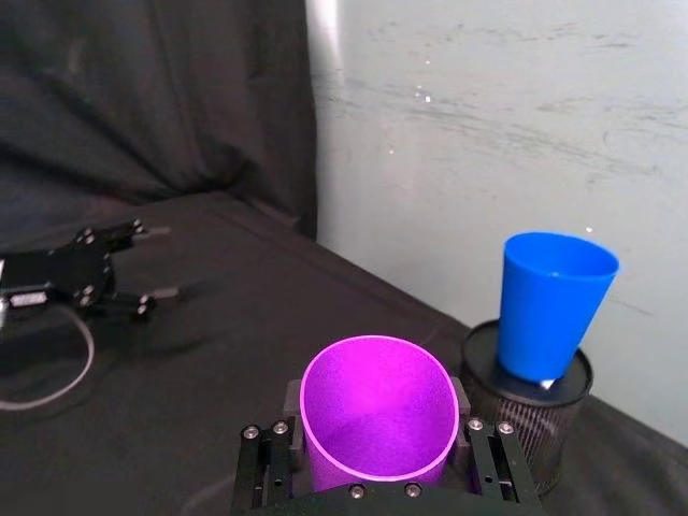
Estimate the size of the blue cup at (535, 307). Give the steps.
Real size ≈ 9.5 cm
Opposite edges: (505, 369), (571, 236)
Size in pixels = √((571 − 505)² + (369 − 236)²) = 148 px
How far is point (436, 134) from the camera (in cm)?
74.9
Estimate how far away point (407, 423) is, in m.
0.166
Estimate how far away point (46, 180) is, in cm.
67.2
